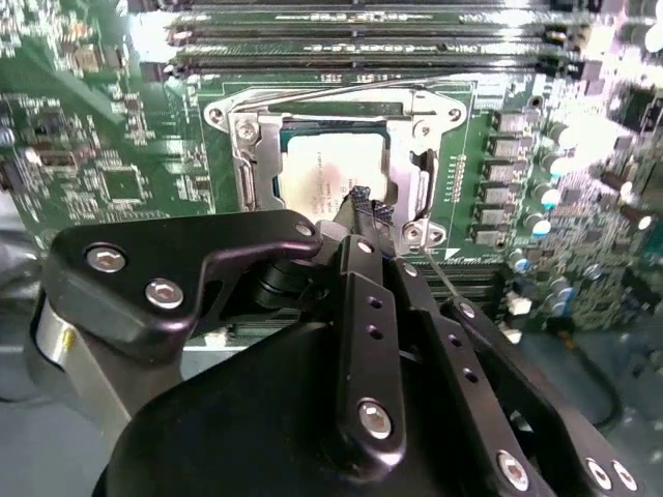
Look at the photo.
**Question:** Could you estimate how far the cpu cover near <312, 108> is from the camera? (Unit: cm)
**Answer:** approximately 15.9 centimeters

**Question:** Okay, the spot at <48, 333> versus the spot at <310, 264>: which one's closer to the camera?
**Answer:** the spot at <48, 333>

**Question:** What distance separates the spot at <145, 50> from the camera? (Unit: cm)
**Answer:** approximately 13.3 centimeters

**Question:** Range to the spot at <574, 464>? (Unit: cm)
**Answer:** approximately 7.8 centimeters

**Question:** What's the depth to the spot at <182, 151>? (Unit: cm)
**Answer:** approximately 17.0 centimeters

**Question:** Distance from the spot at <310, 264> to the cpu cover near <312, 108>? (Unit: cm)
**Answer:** approximately 7.6 centimeters

